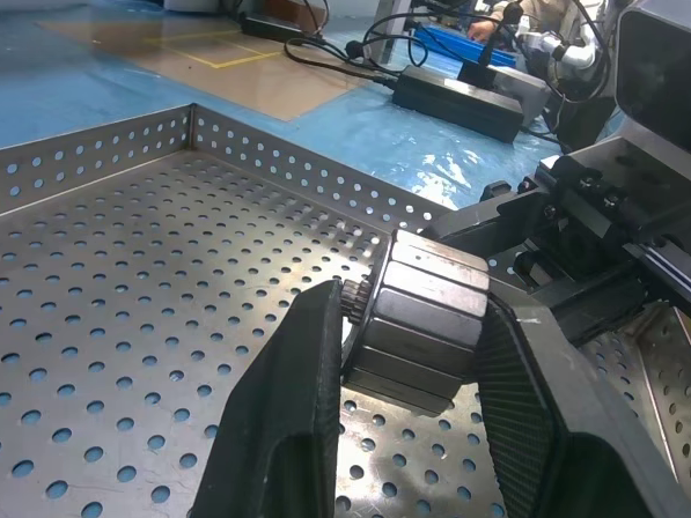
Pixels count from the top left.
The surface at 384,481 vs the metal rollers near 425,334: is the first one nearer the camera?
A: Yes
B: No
B
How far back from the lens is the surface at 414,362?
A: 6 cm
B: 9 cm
B
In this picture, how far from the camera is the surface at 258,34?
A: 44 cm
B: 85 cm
B
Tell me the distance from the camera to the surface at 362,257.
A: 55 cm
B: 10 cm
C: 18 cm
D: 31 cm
D
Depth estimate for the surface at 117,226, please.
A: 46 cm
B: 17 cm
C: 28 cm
C
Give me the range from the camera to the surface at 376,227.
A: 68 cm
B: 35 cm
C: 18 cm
B
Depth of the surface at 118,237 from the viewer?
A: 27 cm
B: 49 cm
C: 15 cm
A
